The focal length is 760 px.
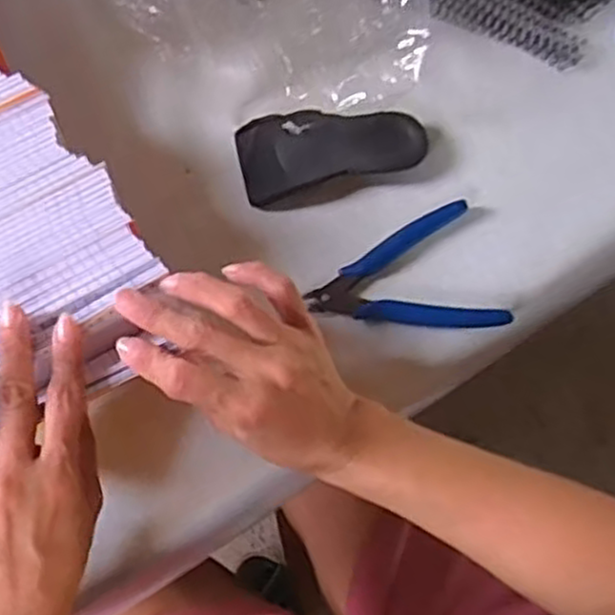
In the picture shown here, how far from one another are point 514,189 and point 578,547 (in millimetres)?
230

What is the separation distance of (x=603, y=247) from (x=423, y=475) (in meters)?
0.20

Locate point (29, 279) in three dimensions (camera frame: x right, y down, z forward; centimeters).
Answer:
(-14.5, -1.4, 37.7)

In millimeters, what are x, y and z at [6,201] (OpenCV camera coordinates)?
(-164, -57, 395)

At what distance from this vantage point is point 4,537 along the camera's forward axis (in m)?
0.33

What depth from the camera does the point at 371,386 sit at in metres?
0.46

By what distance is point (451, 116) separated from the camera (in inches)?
20.61

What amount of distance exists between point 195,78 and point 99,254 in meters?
0.18

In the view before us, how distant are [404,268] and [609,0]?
0.25 meters

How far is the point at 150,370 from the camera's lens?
360 mm

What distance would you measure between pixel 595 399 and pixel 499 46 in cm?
90.0

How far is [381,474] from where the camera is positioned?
15.69 inches

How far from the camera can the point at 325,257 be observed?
1.559ft

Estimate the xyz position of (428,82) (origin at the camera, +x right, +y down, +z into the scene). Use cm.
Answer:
(7.8, -15.1, 53.2)

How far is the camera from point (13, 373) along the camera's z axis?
34.6cm

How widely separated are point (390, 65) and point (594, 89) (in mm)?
148

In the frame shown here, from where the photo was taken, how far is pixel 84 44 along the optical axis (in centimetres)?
52.5

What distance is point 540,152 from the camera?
517 mm
